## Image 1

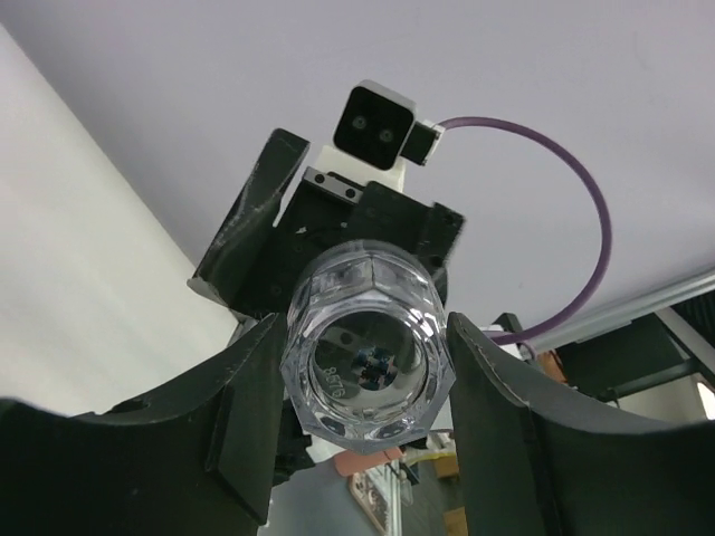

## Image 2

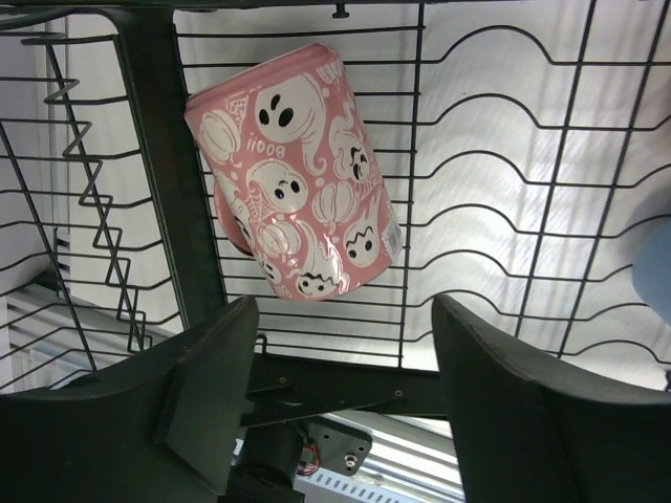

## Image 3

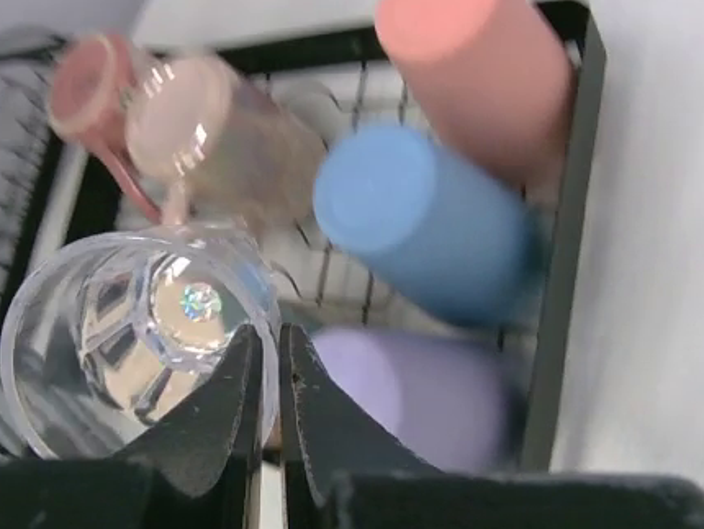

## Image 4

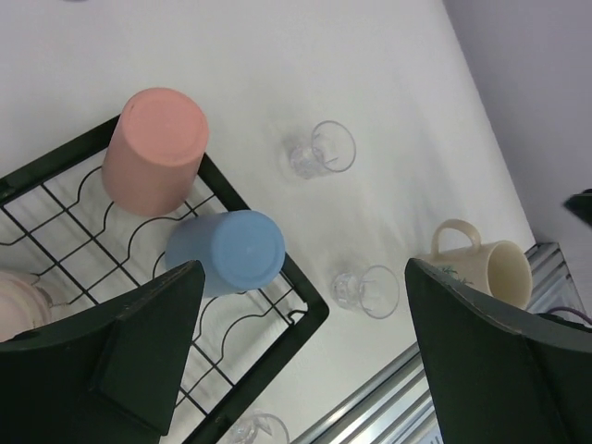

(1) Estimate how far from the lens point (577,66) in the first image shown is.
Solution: 62 centimeters
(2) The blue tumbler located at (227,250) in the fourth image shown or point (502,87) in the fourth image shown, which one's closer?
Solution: the blue tumbler located at (227,250) in the fourth image shown
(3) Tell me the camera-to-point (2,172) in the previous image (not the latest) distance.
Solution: 55 centimeters
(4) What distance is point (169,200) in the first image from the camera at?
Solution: 72 centimeters
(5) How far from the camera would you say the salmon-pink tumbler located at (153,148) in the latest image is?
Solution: 25 centimeters
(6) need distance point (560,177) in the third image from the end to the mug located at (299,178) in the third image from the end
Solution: 17 centimeters
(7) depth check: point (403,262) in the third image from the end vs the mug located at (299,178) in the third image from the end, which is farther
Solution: point (403,262) in the third image from the end
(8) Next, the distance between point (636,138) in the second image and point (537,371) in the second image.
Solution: 23 centimeters
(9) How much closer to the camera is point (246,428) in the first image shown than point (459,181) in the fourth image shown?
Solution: 54 centimeters
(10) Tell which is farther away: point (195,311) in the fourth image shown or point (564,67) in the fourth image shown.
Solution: point (564,67) in the fourth image shown
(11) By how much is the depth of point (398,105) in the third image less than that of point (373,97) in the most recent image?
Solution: 12 centimeters
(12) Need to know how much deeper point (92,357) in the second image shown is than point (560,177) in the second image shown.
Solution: 18 centimeters
